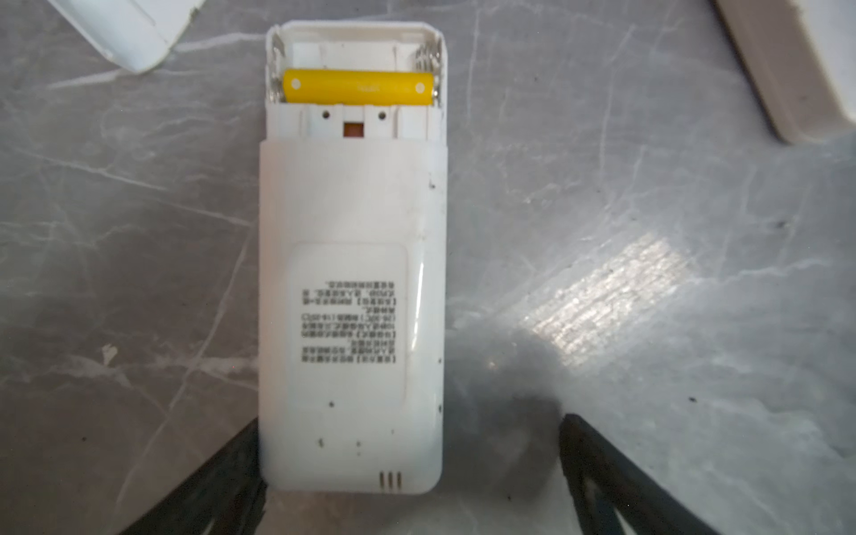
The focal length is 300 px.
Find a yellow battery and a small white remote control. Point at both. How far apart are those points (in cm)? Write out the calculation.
Yellow battery: at (360, 85), depth ≈ 8.4 cm
Small white remote control: at (353, 277), depth ≈ 8.1 cm
Offset in the image plane ≈ 5.0 cm
Depth offset = 8.4 - 8.1 = 0.3 cm
Straight-line distance = √(offset in the image plane² + depth offset²) = √(5.0² + 0.3²) = 5.0 cm
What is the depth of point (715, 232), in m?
0.093
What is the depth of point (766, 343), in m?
0.093
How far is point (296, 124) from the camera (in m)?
0.084
